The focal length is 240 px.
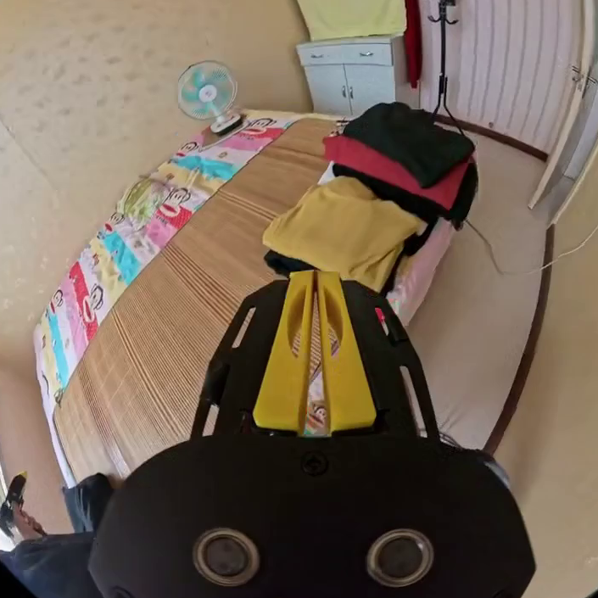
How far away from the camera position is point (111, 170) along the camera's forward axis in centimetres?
85.1

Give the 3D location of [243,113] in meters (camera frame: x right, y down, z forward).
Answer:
(-0.311, -0.989, 1.016)

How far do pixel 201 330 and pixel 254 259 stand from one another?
21.5cm

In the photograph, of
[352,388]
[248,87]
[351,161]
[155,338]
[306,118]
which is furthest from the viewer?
[248,87]

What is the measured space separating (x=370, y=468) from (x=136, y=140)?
1423 mm

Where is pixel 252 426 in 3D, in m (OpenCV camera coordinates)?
(-0.014, 0.036, 0.062)

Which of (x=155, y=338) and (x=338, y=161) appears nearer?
(x=338, y=161)

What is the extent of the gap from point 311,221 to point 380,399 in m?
0.393

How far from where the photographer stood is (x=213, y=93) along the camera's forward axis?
0.805 m

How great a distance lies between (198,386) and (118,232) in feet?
2.850

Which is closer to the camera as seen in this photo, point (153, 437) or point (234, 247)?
point (153, 437)

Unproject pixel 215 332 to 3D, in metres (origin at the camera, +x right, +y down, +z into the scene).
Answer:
(-0.192, 0.079, 0.528)

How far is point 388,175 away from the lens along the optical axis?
35.5 cm

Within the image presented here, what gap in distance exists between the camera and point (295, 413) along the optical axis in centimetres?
6.4

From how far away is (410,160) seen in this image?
30.7cm

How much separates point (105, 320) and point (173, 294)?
0.330 meters

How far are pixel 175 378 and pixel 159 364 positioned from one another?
0.070 meters

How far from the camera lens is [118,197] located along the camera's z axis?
0.953 meters

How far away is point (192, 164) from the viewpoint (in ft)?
3.018

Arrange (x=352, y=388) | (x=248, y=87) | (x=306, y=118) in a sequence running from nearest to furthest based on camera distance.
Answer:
(x=352, y=388) < (x=306, y=118) < (x=248, y=87)

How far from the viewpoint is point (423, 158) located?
0.982 feet

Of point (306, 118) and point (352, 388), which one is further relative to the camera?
point (306, 118)

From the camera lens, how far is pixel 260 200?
66.9 centimetres
